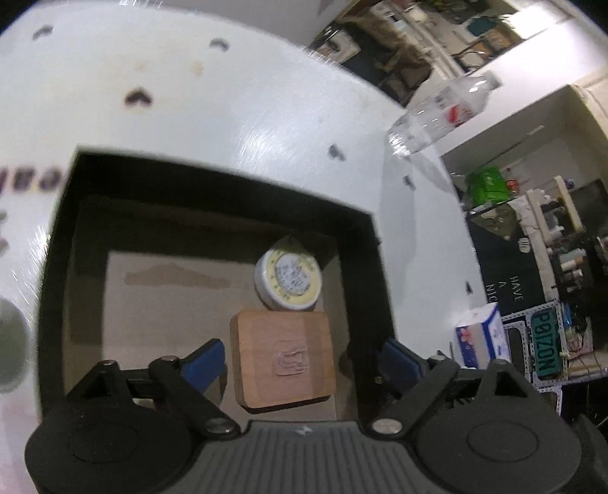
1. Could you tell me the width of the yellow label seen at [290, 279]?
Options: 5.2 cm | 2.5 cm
5.2 cm
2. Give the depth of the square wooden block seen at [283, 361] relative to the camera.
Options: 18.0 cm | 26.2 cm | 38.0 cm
18.0 cm
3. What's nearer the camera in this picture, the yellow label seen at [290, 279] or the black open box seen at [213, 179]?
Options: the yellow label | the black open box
the black open box
